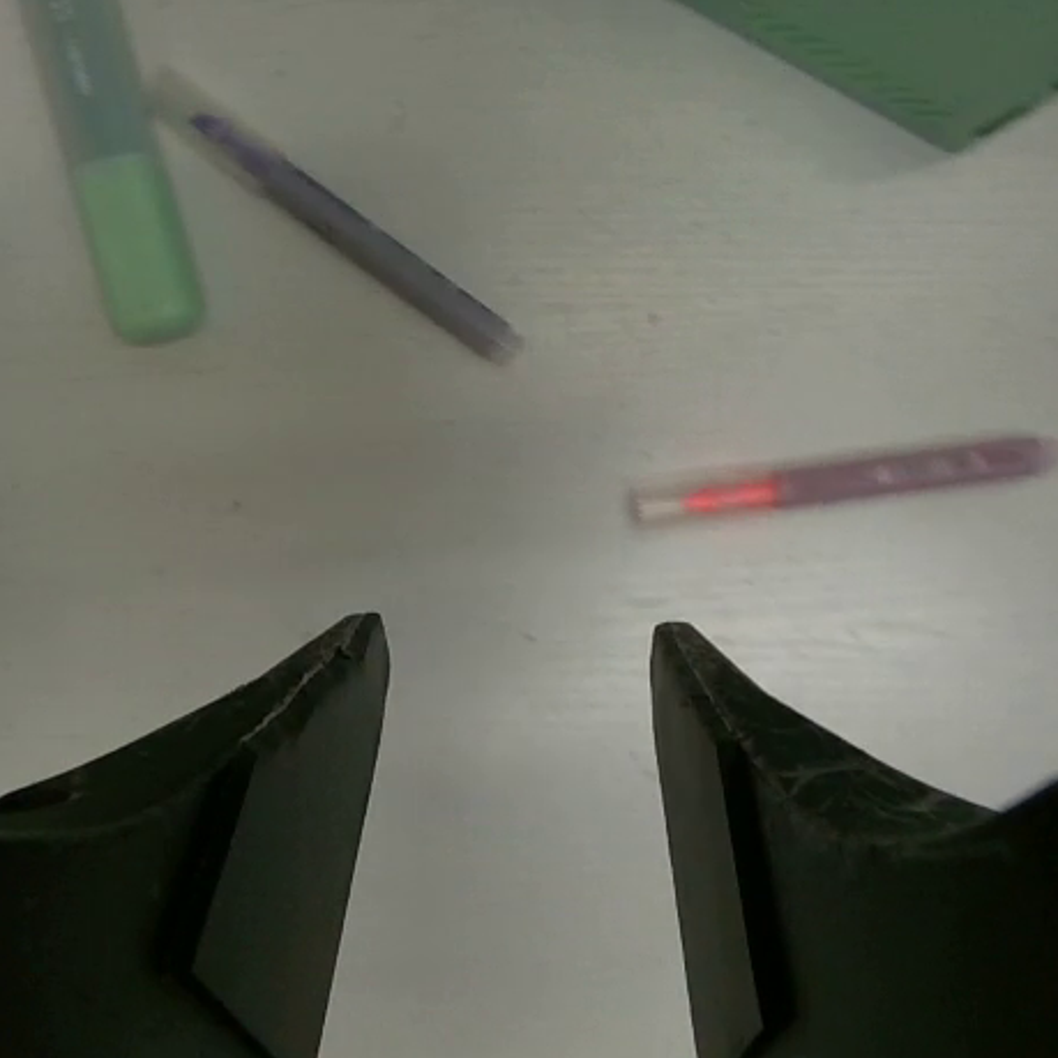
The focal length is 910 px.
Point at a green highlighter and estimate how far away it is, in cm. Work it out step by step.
Location: (74, 21)
Opposite edges: (70, 165), (154, 141)
Size in the image = √((154 − 70)² + (165 − 141)²) = 87 px
Real size ≈ 2.3 cm
Distance from the camera = focal length × real size / size in the image = 910 × 2.3 / 87 = 24.1 cm
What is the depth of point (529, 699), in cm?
27.4
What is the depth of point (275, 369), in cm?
25.9
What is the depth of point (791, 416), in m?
0.259
